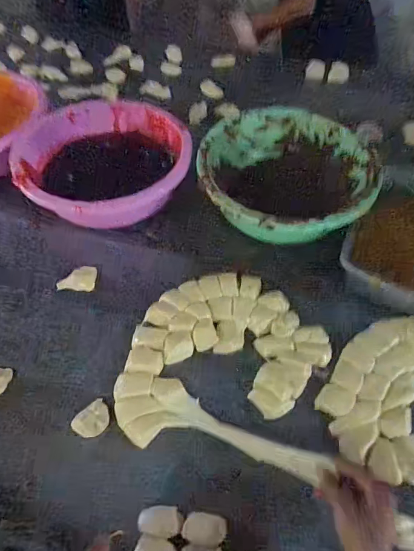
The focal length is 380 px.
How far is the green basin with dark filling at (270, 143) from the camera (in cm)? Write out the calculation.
Endpoints: (197, 175), (382, 175)
Actual size ≈ 38.7 cm
Size in the image = 382 − 197 = 185 px
Depth = focal length × actual size ÷ size in the image = 380 × 38.7 ÷ 185 = 79.5 cm
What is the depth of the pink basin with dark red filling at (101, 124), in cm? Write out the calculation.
Endpoints: (9, 162), (190, 162)
Actual size ≈ 40.3 cm
Size in the image = 190 − 9 = 181 px
Depth = focal length × actual size ÷ size in the image = 380 × 40.3 ÷ 181 = 84.6 cm
